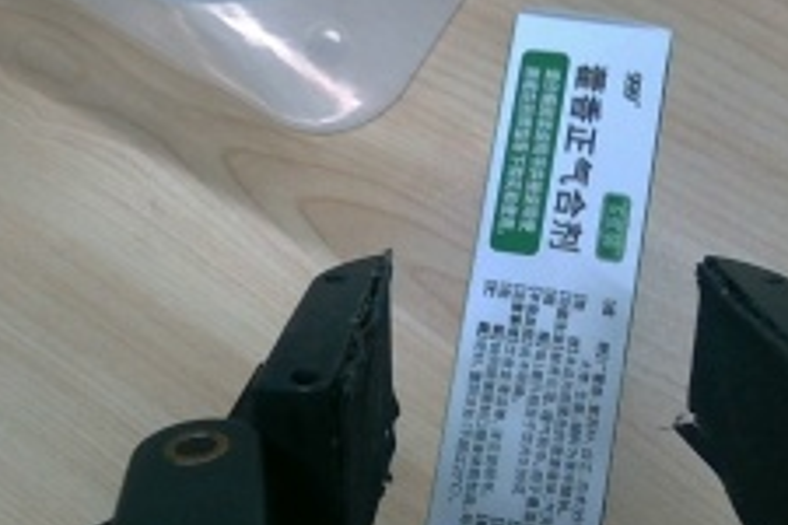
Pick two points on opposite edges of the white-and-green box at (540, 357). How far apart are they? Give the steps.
Actual size ~ 2.6 cm
Opposite edges: (459, 345), (621, 370)
Size in the image = sqrt((621 - 459)**2 + (370 - 345)**2) = 164 px
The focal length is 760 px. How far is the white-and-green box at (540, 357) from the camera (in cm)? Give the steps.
Depth = focal length * actual size / size in the image = 760 * 2.6 / 164 = 12.0 cm
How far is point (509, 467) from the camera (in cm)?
11.9
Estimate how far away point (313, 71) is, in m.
0.231
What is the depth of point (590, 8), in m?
0.234
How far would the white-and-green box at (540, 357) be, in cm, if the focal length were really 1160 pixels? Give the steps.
Depth = focal length * actual size / size in the image = 1160 * 2.6 / 164 = 18.4 cm
